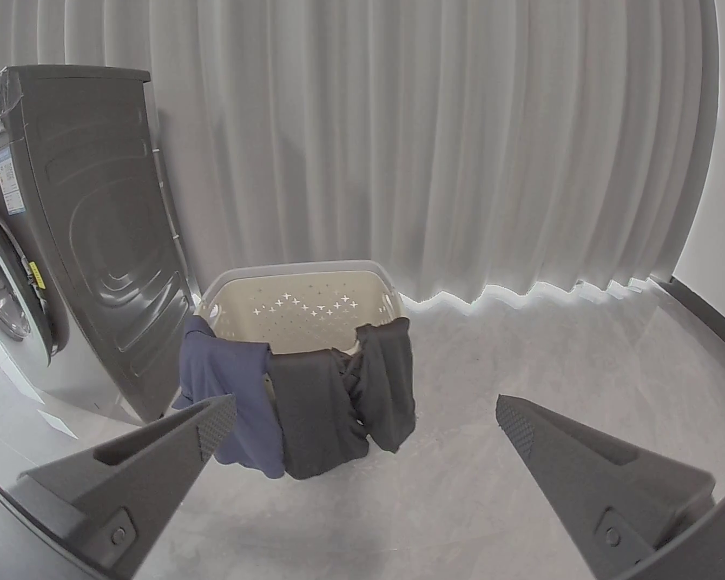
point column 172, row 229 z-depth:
70 centimeters
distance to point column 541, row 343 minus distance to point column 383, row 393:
43 centimeters
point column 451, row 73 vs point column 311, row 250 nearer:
point column 451, row 73
